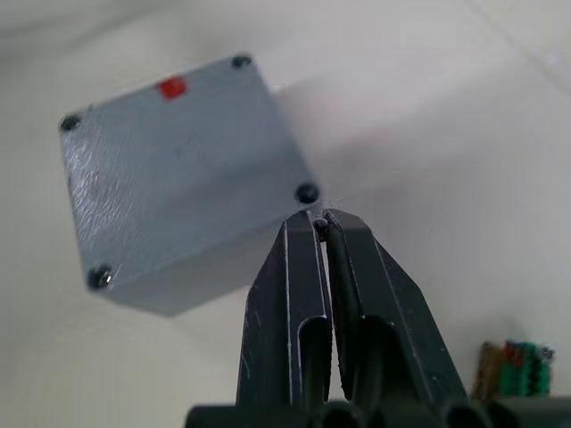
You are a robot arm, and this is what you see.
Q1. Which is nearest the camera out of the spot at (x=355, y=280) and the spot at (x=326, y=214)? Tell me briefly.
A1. Closer: the spot at (x=355, y=280)

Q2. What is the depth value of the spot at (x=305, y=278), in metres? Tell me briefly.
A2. It's 0.067 meters away.

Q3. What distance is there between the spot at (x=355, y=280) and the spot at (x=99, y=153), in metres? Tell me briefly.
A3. Close to 0.104 meters.

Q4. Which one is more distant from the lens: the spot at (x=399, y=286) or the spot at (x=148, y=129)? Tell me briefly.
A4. Probably the spot at (x=148, y=129).

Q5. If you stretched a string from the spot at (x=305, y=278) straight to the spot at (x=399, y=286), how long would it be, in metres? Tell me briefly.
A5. It's about 0.018 meters.

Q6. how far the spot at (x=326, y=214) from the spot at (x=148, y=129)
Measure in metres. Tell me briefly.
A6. Estimated: 0.074 meters.

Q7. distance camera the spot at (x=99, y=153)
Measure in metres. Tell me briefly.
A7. I'd estimate 0.125 meters.

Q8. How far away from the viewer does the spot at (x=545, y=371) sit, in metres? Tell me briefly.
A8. The depth is 0.125 meters.

